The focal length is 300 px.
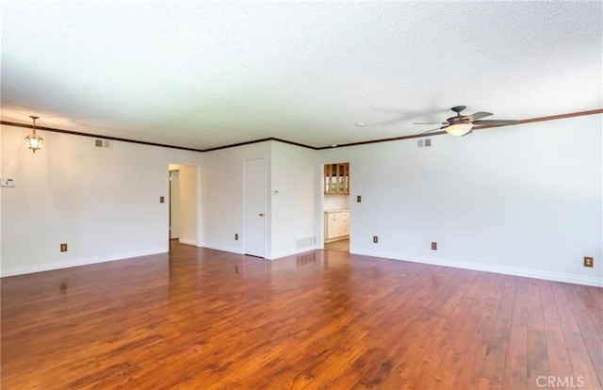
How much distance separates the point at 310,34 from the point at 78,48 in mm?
1804

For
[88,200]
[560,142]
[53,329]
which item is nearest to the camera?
[53,329]

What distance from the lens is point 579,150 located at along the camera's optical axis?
162 inches

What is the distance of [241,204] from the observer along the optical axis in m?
6.32

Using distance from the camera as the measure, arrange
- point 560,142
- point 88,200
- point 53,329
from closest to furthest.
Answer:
1. point 53,329
2. point 560,142
3. point 88,200

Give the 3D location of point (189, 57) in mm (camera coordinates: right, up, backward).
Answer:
(-927, 1138, -2449)

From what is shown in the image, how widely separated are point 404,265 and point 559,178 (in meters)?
2.60

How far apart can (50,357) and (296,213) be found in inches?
179

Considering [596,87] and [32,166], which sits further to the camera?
[32,166]

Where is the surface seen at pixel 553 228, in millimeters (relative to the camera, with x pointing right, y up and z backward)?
(3674, -488, -4301)

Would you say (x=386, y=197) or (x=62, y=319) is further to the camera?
(x=386, y=197)

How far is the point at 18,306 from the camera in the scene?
10.9 ft

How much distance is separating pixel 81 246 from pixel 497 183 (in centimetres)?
719

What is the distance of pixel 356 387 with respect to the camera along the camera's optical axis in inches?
75.4

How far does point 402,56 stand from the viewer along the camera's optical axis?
8.02 ft

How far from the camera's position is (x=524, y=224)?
4.52 metres

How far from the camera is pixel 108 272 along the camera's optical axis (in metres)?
4.77

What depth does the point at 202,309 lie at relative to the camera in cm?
323

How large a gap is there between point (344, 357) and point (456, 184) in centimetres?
395

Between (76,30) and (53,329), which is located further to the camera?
(53,329)

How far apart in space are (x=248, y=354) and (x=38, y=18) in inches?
108

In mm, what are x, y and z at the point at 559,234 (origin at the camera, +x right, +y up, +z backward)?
(3722, -565, -4262)

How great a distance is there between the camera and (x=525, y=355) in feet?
7.54
